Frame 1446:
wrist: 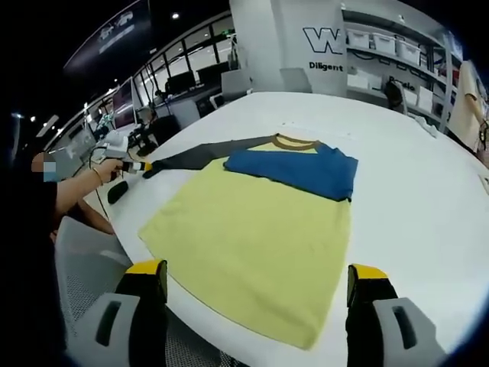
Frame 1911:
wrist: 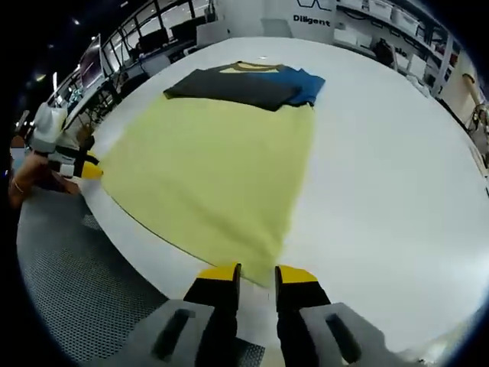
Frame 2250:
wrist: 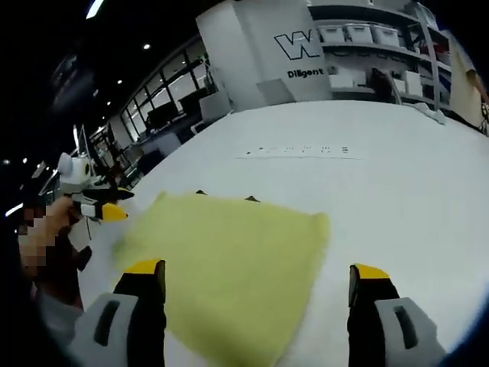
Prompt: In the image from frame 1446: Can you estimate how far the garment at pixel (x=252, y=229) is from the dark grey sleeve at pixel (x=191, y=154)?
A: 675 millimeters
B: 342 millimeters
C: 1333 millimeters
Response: B

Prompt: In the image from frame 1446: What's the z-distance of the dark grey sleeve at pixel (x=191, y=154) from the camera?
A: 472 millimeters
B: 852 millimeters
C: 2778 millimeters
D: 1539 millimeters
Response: A

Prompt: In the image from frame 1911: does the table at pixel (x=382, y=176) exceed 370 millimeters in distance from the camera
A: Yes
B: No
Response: B

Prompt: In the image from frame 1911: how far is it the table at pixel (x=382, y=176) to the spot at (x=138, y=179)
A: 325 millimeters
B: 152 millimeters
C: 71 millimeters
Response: A

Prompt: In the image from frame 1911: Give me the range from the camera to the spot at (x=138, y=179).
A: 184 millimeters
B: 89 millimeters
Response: A

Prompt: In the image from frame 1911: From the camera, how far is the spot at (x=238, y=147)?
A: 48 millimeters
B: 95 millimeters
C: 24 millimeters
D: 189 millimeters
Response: D

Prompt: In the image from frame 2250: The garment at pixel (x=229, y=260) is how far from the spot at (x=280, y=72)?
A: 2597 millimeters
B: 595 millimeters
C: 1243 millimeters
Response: A

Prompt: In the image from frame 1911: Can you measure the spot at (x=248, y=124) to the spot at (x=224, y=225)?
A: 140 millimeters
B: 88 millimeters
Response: A

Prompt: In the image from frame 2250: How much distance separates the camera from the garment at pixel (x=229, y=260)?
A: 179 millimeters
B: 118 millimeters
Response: A

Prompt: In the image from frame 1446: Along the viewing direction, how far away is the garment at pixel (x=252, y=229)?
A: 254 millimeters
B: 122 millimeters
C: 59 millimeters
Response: A

